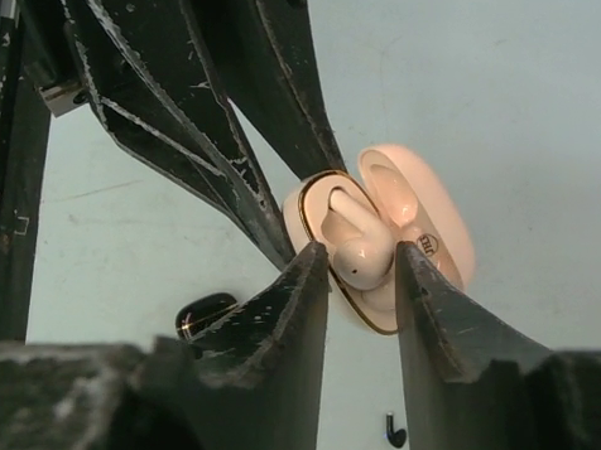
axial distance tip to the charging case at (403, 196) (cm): 1.5
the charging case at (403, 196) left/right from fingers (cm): 1.3 right
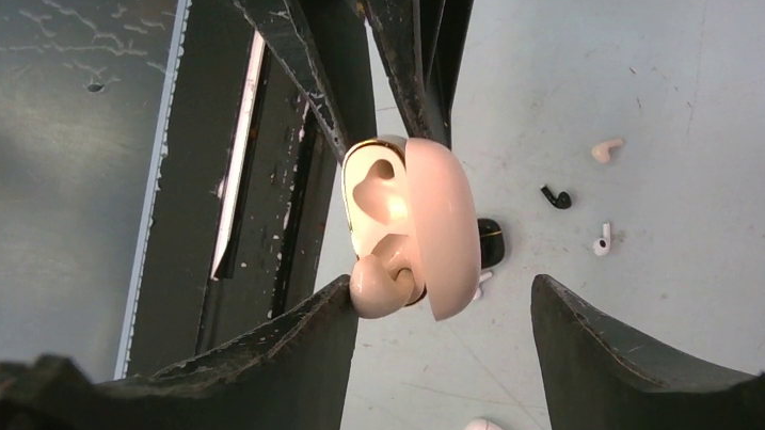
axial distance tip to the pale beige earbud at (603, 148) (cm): 23.7
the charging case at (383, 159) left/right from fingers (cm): 1.7 left
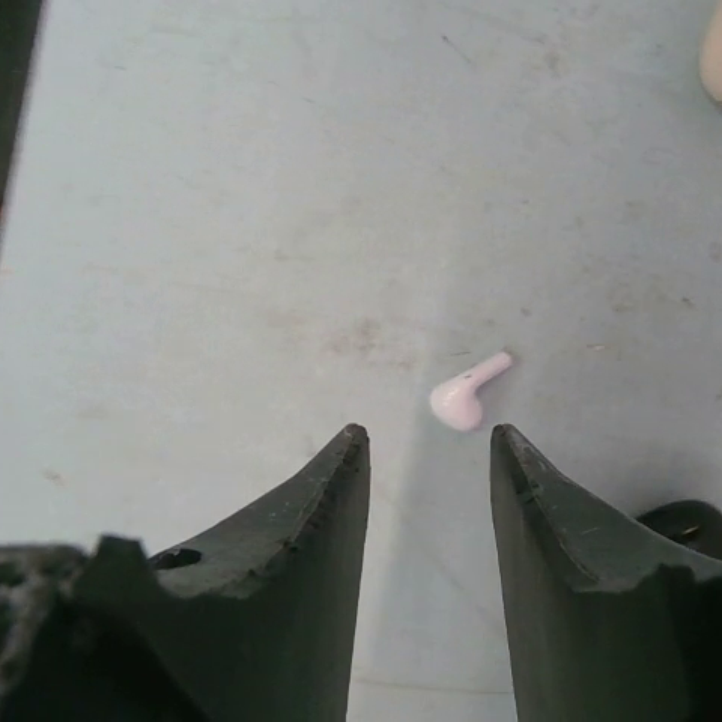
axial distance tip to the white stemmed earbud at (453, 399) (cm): 4.1
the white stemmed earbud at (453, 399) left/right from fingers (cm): 0.8 right
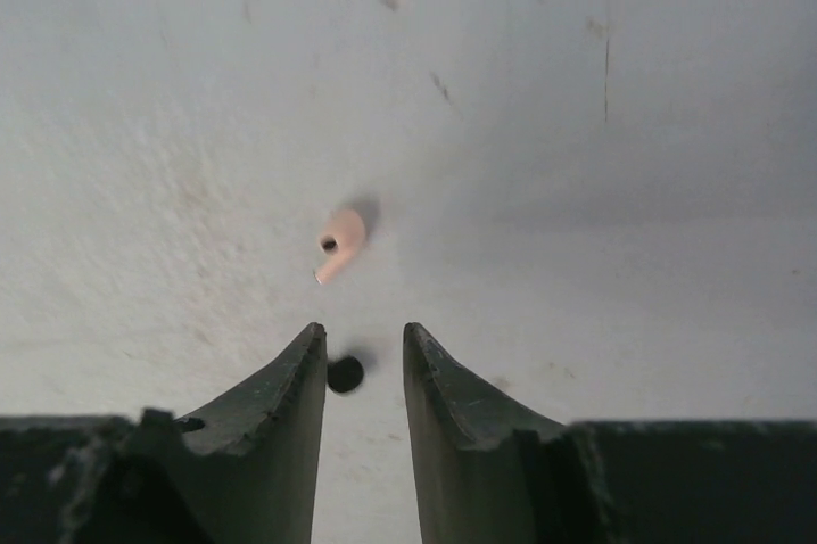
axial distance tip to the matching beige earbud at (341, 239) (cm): 3.3
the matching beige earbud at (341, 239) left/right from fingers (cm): 0.7 left
